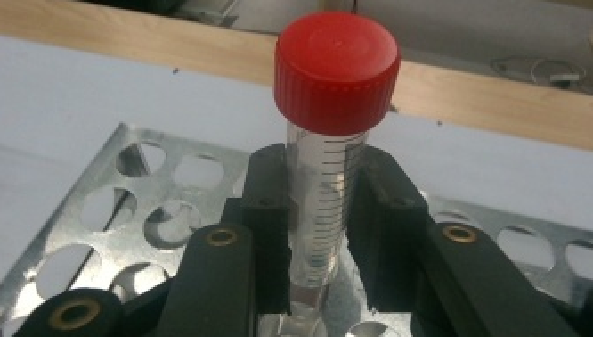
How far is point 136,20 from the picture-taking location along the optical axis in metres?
0.38

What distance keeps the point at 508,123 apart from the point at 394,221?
293 millimetres

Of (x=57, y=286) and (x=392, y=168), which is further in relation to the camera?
(x=57, y=286)

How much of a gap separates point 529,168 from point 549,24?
206.4 centimetres

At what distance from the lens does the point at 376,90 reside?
0.184 ft

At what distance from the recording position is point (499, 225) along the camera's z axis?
13.8 cm

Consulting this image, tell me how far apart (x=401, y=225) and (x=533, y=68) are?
186.6 cm

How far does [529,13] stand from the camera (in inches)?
76.72

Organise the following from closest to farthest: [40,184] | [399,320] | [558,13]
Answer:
[399,320] → [40,184] → [558,13]

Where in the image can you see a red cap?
(337, 56)

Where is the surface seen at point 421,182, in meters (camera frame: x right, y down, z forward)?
(0.078, 0.009, 0.245)

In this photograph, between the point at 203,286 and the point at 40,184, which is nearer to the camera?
the point at 203,286

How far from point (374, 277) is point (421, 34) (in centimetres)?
183.7

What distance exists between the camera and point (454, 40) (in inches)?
67.74

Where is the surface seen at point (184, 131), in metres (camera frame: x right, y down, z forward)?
(-0.075, -0.025, 0.259)

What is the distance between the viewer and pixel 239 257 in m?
0.07

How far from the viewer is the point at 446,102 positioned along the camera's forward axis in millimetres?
332

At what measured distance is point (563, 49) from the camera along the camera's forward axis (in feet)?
5.73
